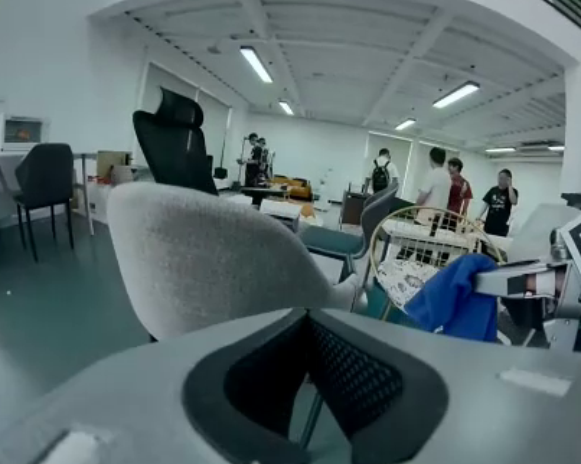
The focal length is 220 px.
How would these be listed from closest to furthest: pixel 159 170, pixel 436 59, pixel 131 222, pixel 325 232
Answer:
pixel 131 222 < pixel 159 170 < pixel 325 232 < pixel 436 59

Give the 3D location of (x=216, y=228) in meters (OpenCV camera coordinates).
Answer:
(-0.066, -0.003, 0.192)

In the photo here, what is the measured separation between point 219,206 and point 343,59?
12.056 ft

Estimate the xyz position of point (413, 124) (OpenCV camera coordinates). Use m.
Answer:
(2.775, -2.391, 4.142)

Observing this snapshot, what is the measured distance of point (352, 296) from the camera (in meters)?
0.371

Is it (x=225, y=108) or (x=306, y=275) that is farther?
(x=225, y=108)

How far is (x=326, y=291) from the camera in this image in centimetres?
28.0

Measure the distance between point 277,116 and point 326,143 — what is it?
1389 mm

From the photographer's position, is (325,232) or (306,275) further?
(325,232)

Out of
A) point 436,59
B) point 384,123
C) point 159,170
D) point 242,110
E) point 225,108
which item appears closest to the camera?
point 159,170

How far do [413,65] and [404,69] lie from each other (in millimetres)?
191

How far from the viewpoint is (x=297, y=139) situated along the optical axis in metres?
4.787

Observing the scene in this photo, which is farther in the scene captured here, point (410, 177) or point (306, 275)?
point (410, 177)

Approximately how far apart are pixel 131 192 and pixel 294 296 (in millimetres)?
205

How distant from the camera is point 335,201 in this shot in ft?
16.033

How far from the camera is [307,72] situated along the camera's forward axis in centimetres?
336.3

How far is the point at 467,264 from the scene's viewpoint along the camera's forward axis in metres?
0.215

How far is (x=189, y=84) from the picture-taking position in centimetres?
360.7

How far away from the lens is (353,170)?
4662 millimetres

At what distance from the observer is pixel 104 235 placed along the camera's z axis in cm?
175.2

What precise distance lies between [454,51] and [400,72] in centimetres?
89.8

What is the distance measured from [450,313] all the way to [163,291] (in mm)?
345

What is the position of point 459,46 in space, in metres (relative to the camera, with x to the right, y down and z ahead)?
(1.963, -2.111, 1.582)
